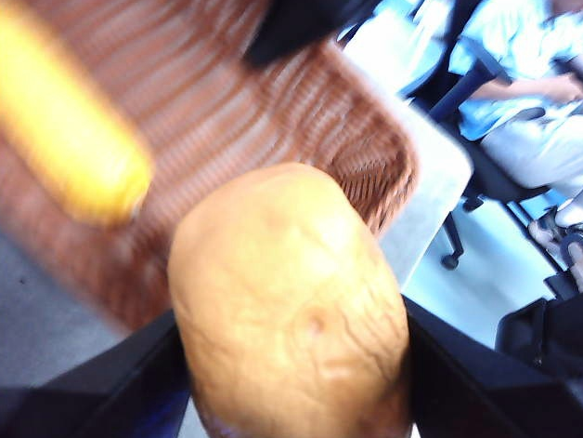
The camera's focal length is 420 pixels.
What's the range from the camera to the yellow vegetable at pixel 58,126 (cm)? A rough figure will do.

22

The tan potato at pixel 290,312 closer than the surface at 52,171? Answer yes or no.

yes

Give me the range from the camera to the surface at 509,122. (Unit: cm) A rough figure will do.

130

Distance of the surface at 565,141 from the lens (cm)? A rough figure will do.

127

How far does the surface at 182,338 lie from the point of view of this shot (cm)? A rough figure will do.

12

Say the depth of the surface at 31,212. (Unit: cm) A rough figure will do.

23

